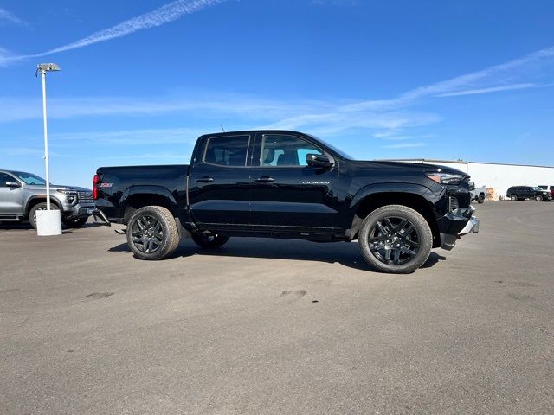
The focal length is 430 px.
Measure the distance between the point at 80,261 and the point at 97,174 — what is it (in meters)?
1.52

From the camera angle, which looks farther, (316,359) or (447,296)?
(447,296)

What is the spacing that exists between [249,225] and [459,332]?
371 centimetres

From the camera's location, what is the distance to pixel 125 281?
5.65 m

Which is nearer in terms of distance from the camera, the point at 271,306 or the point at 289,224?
the point at 271,306

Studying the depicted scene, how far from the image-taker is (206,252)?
319 inches

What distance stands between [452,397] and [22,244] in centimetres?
977

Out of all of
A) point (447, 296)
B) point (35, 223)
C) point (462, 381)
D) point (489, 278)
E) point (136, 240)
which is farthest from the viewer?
point (35, 223)

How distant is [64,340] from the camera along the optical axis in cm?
355

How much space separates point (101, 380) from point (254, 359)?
103 cm

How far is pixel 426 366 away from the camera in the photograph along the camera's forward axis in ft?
9.82

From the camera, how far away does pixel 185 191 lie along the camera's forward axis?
6988 mm

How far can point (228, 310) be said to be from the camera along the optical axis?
428 cm

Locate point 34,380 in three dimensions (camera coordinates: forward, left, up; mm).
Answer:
(2836, 1590, -1136)

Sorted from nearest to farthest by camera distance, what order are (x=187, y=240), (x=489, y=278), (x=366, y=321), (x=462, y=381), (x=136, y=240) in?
1. (x=462, y=381)
2. (x=366, y=321)
3. (x=489, y=278)
4. (x=136, y=240)
5. (x=187, y=240)

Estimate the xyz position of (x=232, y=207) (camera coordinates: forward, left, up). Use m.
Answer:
(6.74, 0.69, -0.01)

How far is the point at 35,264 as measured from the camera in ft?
22.9

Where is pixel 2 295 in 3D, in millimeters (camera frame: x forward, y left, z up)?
(5016, 3183, -1017)

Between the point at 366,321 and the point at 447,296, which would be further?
the point at 447,296

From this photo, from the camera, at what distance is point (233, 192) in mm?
6723

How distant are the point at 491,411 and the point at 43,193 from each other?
42.4 feet

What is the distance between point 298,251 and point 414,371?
5.18 metres

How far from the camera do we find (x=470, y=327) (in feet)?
12.3
